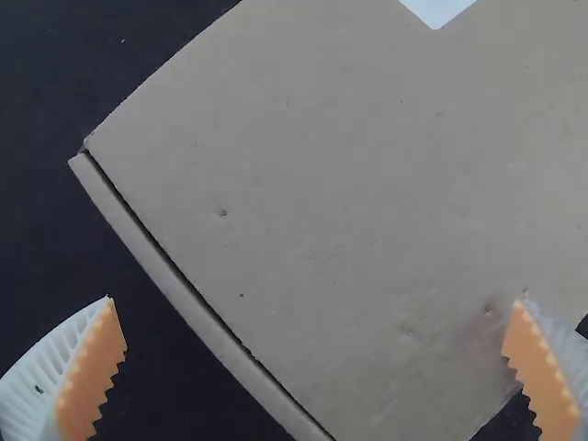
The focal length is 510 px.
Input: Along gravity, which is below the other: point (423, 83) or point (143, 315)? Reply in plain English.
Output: It's point (143, 315).
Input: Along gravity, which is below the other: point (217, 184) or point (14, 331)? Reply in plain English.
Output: Point (14, 331) is lower.
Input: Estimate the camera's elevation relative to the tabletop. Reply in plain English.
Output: The camera is at 20.4 centimeters.
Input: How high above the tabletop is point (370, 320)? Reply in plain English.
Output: It's 7.8 centimeters up.
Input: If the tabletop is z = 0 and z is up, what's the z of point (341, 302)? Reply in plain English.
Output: It's 7.9 centimeters up.
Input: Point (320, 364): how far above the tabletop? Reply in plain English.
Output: Its height is 8.0 centimeters.
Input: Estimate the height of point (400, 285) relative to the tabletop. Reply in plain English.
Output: Its height is 7.8 centimeters.
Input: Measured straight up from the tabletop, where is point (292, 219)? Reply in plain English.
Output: It's 8.0 centimeters up.
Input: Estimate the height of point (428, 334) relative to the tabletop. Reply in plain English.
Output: Its height is 7.7 centimeters.
